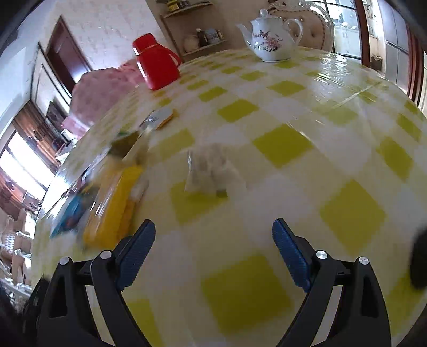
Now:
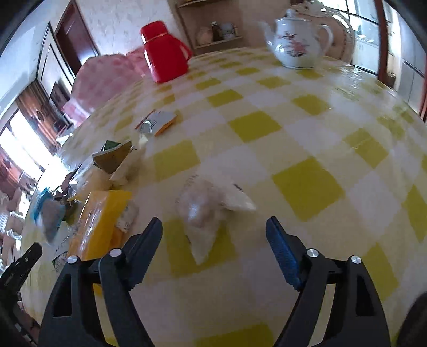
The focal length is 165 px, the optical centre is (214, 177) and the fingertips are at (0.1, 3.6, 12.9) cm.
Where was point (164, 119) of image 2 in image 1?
[164, 115]
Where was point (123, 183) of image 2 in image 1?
[133, 166]
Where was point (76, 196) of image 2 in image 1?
[92, 183]
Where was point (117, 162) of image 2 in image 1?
[129, 145]
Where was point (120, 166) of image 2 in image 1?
[132, 148]
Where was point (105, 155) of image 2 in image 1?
[120, 140]
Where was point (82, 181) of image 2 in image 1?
[97, 170]
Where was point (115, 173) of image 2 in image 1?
[127, 154]
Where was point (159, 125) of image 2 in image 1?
[160, 120]
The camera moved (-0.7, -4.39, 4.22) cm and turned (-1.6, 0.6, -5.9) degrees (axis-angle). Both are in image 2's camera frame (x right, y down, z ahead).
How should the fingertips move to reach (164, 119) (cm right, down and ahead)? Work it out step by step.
Same point in image 1: (164, 115)
Lens distortion: too large to triangulate
Estimated depth ≈ 24.9 cm
Right of the camera ≈ -8.1 cm
Down from the camera ≈ -9.5 cm
From the fingertips = (right, down, depth) - fingertips = (-8.1, -9.5, 24.9) - (0.1, 3.6, 12.9) = (-8.2, -13.1, 12.0) cm
Would the fingertips close on that exact spot? no
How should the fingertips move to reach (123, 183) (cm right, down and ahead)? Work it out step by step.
Same point in image 1: (133, 166)
Lens distortion: too large to triangulate
Estimated depth ≈ 19.6 cm
Right of the camera ≈ -12.1 cm
Down from the camera ≈ 0.8 cm
From the fingertips = (right, down, depth) - fingertips = (-12.1, 0.8, 19.6) - (0.1, 3.6, 12.9) = (-12.2, -2.8, 6.7) cm
Would the fingertips close on that exact spot? no
